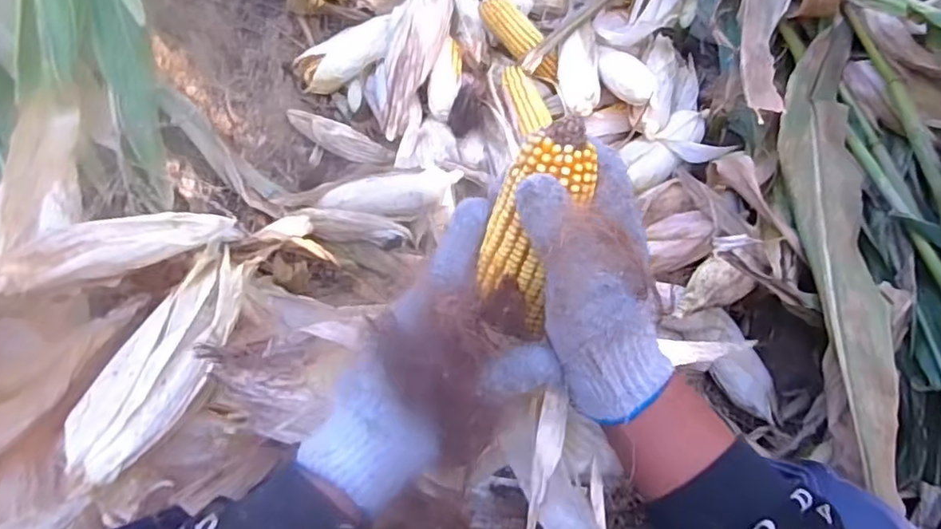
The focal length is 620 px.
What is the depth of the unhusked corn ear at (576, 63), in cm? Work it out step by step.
Edges: (577, 28), (587, 116)
Actual size ≈ 14.2 cm
Size in the image = √((587 − 577)² + (116 − 28)²) = 89 px
Distance = focal length × actual size / size in the image = 620 × 14.2 / 89 = 98.9 cm
